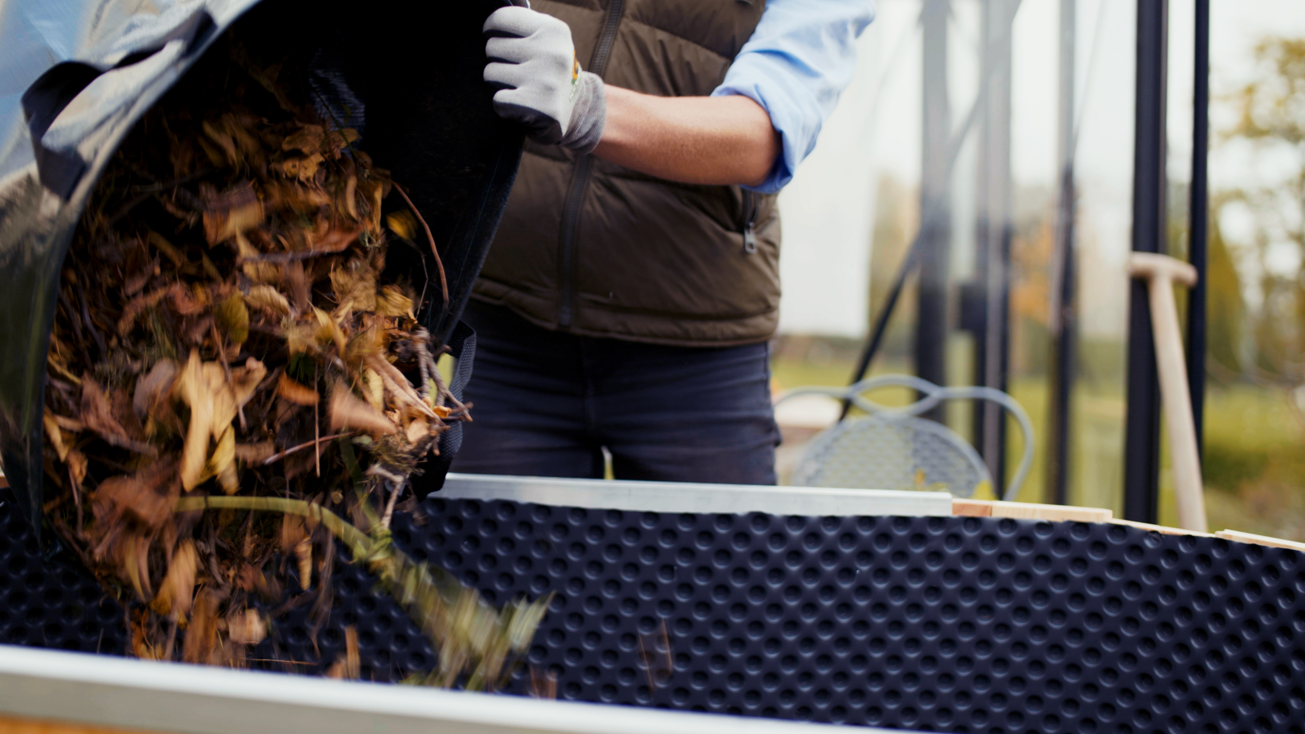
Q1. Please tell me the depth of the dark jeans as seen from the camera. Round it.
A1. The dark jeans sit 128 cm from the camera.

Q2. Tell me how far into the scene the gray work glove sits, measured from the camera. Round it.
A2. The gray work glove sits 86 cm from the camera.

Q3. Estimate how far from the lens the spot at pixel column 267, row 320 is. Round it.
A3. The spot at pixel column 267, row 320 has a depth from the camera of 82 cm.

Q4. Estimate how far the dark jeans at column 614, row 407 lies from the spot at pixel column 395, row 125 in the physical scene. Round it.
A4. The spot at pixel column 395, row 125 and the dark jeans at column 614, row 407 are 45 cm apart.

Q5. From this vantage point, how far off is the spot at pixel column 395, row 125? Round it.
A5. The distance between the camera and the spot at pixel column 395, row 125 comes out to 97 cm.

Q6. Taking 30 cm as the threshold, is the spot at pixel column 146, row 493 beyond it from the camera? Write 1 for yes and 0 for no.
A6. 1

